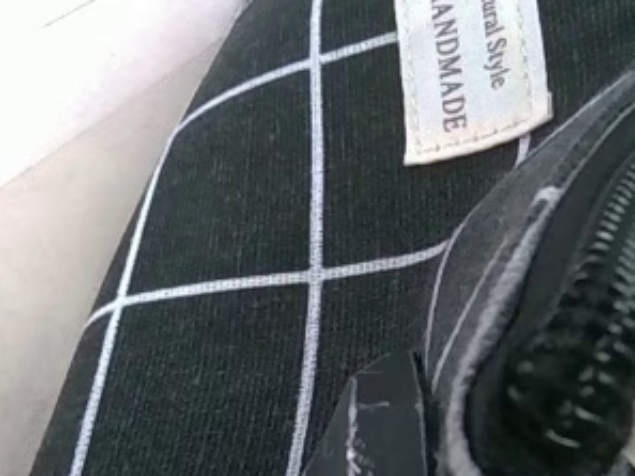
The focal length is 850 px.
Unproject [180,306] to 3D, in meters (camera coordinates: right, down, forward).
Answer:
(-0.024, 0.012, 0.149)

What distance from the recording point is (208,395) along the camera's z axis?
5.25 inches

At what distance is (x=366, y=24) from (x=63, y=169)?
7.5 cm

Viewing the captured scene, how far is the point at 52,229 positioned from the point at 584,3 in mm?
112

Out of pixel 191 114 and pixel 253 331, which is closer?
pixel 253 331

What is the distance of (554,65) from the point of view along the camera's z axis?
0.424 feet

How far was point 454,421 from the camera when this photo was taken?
0.060 metres

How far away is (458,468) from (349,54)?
11.4 cm

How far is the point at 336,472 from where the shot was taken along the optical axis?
67 millimetres

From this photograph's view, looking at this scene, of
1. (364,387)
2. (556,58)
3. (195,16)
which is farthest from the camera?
(195,16)

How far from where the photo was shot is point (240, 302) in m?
0.143

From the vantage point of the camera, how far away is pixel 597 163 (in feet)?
0.244

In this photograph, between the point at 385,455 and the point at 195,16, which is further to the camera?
the point at 195,16

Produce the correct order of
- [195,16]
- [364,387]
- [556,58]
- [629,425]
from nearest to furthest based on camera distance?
[629,425] → [364,387] → [556,58] → [195,16]

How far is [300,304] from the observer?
13.7cm

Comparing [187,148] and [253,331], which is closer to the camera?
[253,331]

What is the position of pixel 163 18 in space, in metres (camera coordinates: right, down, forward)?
(-0.040, -0.058, 0.232)

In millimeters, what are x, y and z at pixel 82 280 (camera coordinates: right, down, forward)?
(-46, 9, 168)

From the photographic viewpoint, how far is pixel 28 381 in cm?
15.1

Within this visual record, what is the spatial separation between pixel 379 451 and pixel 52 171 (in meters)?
0.140

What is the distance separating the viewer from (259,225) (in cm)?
15.2

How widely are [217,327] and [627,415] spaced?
9.4 cm

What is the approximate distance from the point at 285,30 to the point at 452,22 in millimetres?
43
